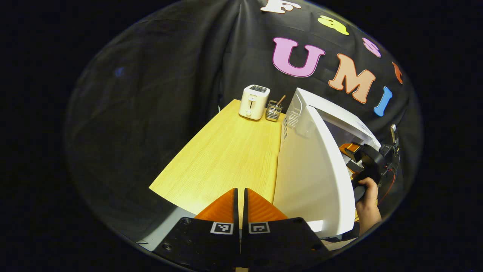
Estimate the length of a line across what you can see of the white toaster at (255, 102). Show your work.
Real size ≈ 12.2 cm
Edges: (241, 98), (265, 105)
Apparent size = √((265 − 241)² + (105 − 98)²) = 25 px
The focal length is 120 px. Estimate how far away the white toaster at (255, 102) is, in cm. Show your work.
Distance = focal length × real size ÷ apparent size = 120 × 12.2 ÷ 25 = 58.6 cm
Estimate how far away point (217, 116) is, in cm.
60.1
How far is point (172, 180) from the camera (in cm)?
29.2
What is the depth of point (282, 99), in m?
0.678
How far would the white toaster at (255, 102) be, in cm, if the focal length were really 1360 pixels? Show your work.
Distance = focal length × real size ÷ apparent size = 1360 × 12.2 ÷ 25 = 663.7 cm
